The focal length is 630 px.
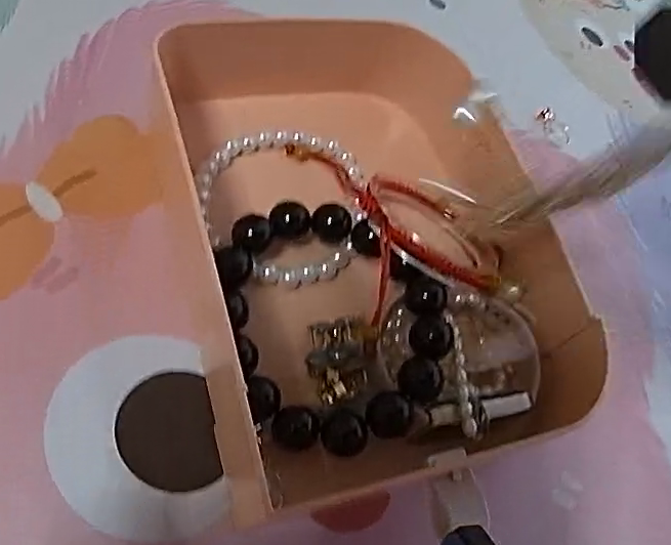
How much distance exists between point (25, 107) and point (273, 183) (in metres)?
0.110

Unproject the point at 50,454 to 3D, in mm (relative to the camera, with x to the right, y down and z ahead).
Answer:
(-89, 57, 179)

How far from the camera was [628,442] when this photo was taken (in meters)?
0.250

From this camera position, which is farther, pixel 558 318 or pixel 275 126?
pixel 275 126

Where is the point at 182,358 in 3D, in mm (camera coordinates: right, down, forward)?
(-51, 29, 207)

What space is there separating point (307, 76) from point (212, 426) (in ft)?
0.511

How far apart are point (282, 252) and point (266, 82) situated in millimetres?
81

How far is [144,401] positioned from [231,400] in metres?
0.043

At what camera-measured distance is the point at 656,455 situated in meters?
0.253

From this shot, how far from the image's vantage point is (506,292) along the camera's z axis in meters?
0.230

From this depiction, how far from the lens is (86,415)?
188 mm

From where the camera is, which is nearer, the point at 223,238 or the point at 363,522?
the point at 363,522

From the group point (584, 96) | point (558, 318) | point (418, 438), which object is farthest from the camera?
point (584, 96)

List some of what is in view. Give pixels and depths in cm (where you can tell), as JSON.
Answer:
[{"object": "gold hair comb", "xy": [586, 183]}, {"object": "small ring", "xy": [550, 119]}, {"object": "pearl bracelet", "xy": [268, 144]}, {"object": "black bead bracelet", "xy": [289, 429]}, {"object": "red cord bracelet", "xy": [412, 245]}, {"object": "peach tray", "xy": [289, 45], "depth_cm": 24.9}]

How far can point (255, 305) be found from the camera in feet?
0.724

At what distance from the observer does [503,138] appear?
0.241 meters

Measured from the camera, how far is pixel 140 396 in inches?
7.74

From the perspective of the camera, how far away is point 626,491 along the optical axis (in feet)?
0.785
